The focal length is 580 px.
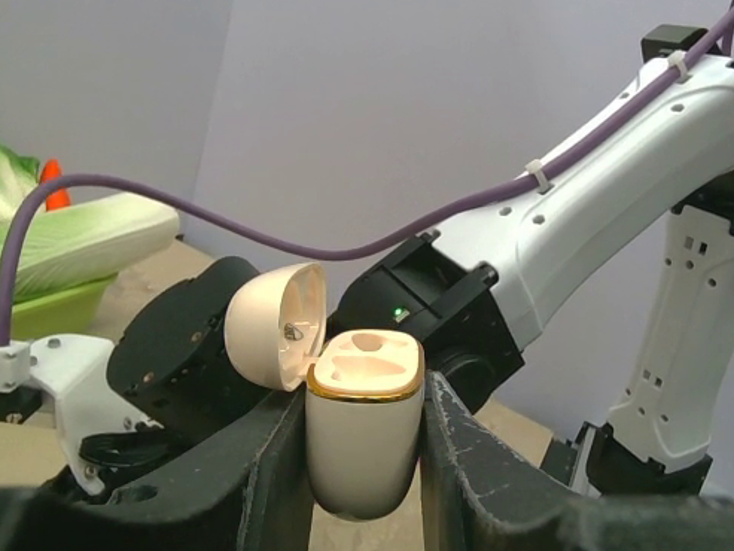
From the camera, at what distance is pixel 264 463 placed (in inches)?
3.35

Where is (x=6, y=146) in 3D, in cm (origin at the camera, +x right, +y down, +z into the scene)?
(-43.1, -15.4, 72.0)

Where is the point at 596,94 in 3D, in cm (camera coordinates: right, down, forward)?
(28.4, -22.4, 70.4)

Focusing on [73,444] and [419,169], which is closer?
[73,444]

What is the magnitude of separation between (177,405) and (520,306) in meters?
0.151

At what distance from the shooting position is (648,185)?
0.910 ft

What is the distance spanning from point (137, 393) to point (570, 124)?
0.659 meters

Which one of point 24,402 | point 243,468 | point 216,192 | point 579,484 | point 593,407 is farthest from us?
point 216,192

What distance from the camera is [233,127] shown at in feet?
3.177

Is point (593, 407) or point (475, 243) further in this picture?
point (593, 407)

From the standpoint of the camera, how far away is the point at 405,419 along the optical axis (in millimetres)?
107

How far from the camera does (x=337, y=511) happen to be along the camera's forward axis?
0.366ft

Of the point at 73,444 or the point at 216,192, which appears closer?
the point at 73,444

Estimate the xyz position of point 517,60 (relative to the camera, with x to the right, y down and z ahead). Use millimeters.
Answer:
(194, -277, 742)

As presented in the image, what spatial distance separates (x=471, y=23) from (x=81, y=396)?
0.684 meters

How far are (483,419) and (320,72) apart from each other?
552 millimetres

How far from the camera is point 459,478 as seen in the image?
7.8cm

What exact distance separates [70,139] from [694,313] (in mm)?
764

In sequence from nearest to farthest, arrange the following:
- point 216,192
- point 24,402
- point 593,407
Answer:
point 24,402 < point 593,407 < point 216,192

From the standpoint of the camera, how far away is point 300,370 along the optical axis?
0.119 meters

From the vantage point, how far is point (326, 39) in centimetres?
86.4

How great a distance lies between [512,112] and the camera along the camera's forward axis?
0.755 meters

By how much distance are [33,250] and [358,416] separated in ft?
1.628
